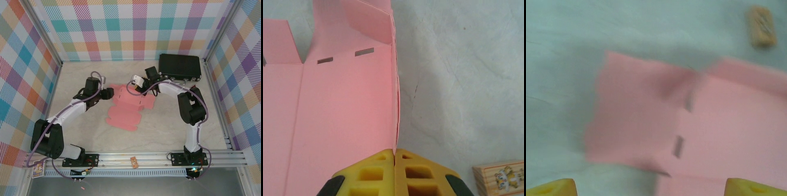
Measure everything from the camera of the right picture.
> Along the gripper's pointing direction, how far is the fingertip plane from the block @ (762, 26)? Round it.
26 centimetres forward.
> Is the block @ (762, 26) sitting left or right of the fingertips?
Right!
